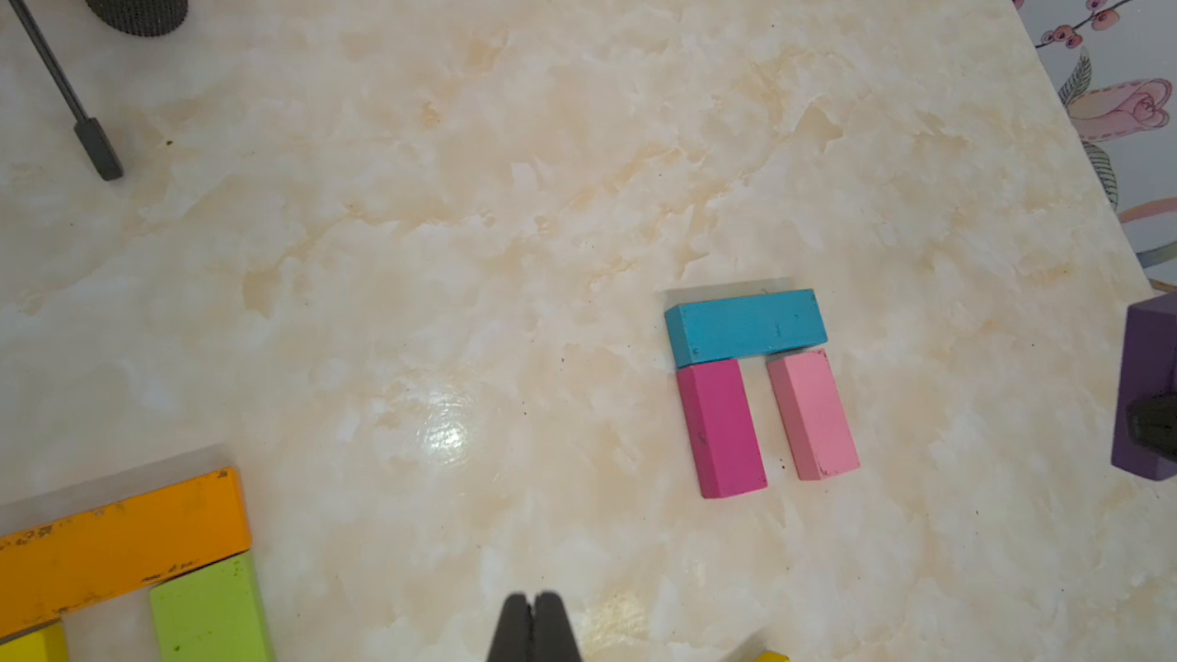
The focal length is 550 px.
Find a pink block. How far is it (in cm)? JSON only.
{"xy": [727, 455], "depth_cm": 26.5}
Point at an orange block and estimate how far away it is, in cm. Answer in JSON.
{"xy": [12, 582], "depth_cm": 17.4}
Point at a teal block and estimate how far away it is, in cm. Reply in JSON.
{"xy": [754, 324], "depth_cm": 29.1}
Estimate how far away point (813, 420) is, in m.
0.285
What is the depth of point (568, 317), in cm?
27.4
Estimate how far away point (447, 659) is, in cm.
21.9
